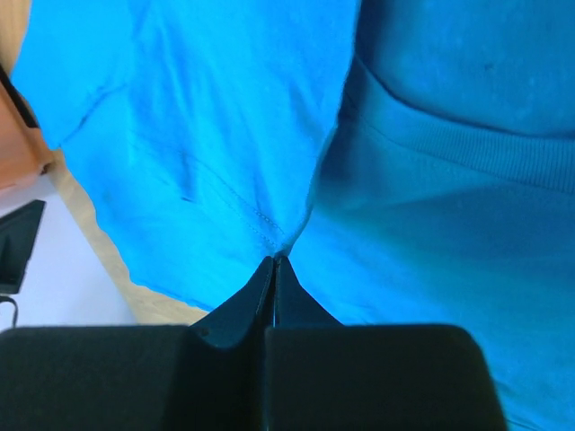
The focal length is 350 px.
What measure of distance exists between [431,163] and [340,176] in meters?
0.04

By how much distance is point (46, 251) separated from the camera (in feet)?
2.42

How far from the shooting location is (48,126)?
1.594 ft

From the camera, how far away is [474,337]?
0.504 ft

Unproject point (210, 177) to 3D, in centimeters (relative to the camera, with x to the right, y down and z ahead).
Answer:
(-5.5, -2.8, 24.4)

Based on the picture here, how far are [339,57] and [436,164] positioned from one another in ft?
0.18

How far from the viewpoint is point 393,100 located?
128 mm

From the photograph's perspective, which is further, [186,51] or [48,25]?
[48,25]

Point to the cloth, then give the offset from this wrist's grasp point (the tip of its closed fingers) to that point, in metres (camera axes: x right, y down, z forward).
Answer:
(431, 180), offset (0.060, -0.034, -0.016)

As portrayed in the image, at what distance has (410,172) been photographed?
13.8 cm

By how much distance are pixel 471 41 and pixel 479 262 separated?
0.08m

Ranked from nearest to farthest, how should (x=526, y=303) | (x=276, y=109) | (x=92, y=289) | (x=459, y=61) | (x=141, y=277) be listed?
(x=459, y=61) < (x=526, y=303) < (x=276, y=109) < (x=141, y=277) < (x=92, y=289)

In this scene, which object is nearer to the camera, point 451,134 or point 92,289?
point 451,134

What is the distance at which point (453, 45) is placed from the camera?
0.11 m

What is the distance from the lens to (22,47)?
39.5cm

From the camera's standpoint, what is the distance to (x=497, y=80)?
103mm

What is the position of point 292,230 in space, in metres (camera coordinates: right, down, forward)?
(0.001, 0.007, 0.199)

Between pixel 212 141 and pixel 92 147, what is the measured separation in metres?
0.25
